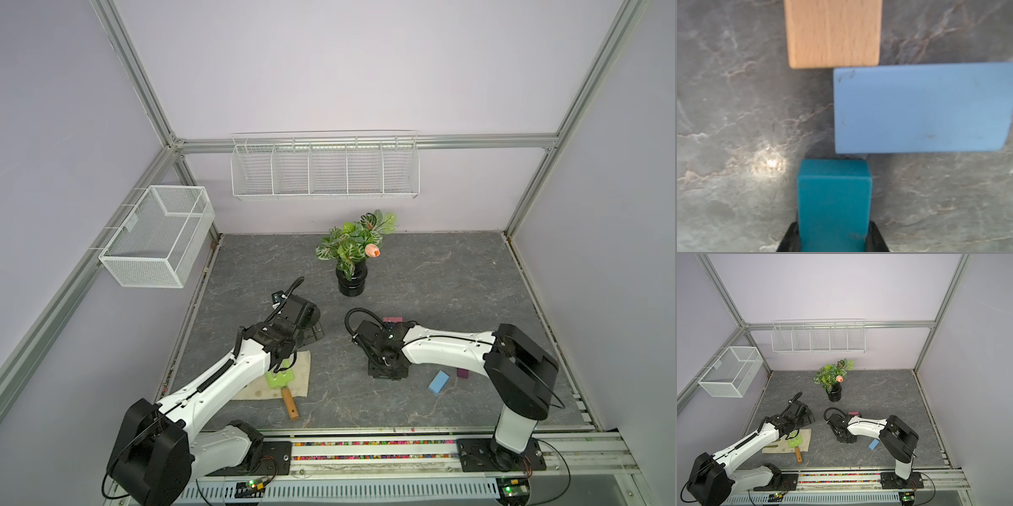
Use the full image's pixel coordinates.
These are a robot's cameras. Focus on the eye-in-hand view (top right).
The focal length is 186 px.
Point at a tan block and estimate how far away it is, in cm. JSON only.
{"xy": [833, 17], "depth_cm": 5.6}
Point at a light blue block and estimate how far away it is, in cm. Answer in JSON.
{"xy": [920, 108], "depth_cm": 6.3}
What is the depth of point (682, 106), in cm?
8.0
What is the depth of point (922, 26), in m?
0.069
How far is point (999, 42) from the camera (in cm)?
7.0
